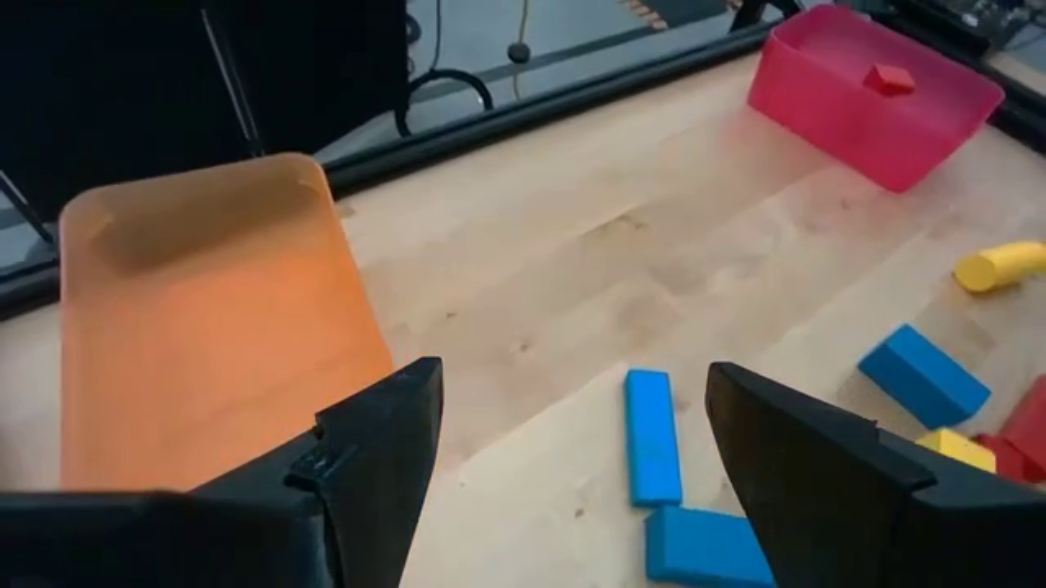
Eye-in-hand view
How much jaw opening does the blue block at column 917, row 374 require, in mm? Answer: 41 mm wide.
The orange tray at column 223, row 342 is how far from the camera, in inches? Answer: It's 11.9 in away.
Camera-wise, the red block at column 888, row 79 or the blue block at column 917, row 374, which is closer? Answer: I'd say the blue block.
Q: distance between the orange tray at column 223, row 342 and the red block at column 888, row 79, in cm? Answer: Straight line: 56.7 cm.
